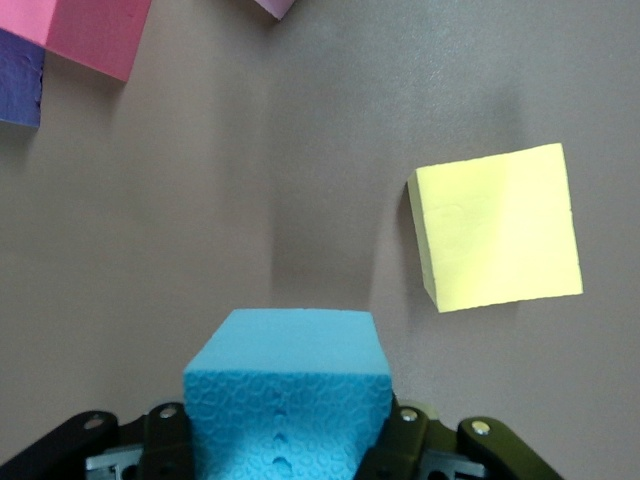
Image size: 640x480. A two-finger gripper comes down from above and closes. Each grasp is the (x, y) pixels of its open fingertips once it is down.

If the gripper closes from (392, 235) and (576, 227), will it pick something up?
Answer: Yes

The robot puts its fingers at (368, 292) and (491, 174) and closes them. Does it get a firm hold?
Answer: No

